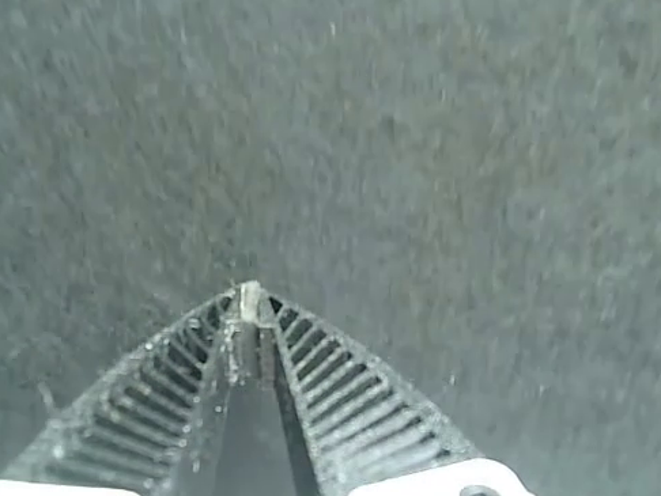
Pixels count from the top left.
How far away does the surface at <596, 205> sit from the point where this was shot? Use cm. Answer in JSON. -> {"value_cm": 13.0}
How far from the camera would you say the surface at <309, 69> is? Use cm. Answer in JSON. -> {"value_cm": 12.2}
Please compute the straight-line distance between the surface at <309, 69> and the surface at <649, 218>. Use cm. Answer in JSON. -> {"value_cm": 7.7}
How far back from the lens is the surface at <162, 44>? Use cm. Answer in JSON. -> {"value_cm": 11.9}
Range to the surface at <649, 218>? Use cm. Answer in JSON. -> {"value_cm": 13.1}
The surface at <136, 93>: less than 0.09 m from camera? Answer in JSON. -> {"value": false}
